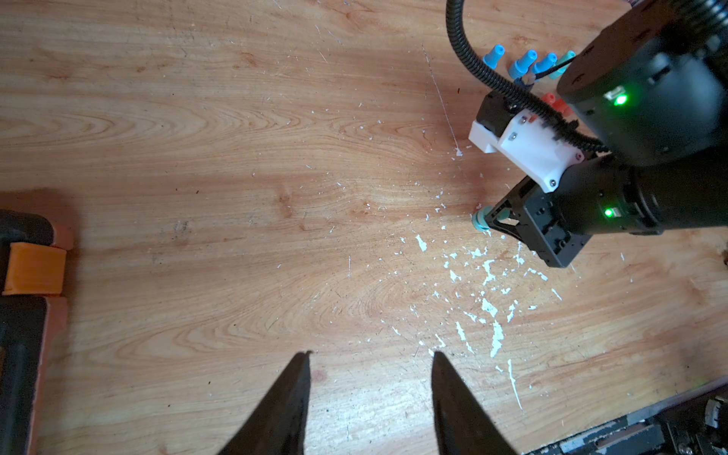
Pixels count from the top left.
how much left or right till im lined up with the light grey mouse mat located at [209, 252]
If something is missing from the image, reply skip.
skip
